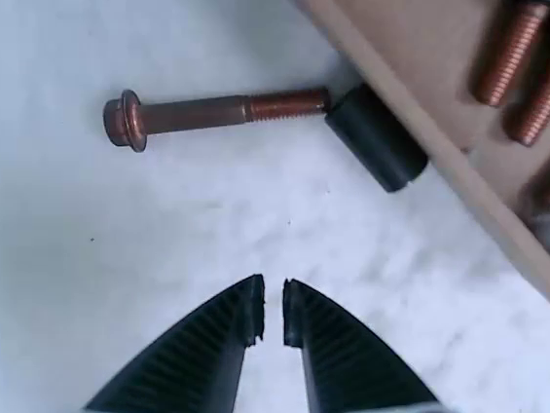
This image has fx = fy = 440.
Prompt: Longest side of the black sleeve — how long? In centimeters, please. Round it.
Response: Best guess, 4 centimeters.

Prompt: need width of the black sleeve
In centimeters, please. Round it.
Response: 2 centimeters wide.

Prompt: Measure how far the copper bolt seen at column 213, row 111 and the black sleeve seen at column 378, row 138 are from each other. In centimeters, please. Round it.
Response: That's roughly 6 centimeters.

